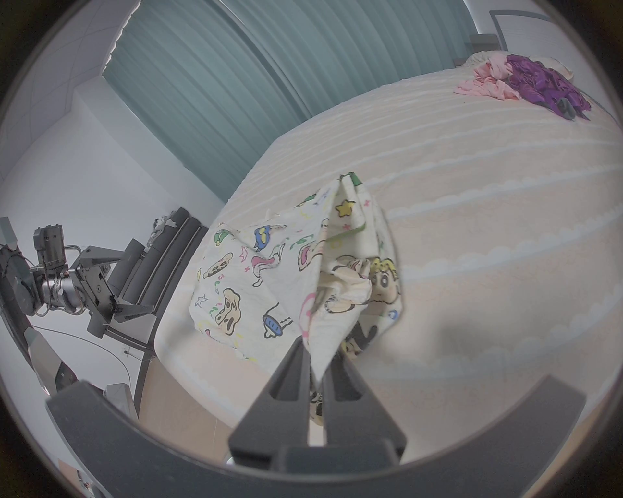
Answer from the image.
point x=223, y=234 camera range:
24 centimetres
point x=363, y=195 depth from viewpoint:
16 centimetres
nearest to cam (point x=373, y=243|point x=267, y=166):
point x=373, y=243
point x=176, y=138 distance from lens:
140 centimetres
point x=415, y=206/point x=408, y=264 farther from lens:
point x=415, y=206
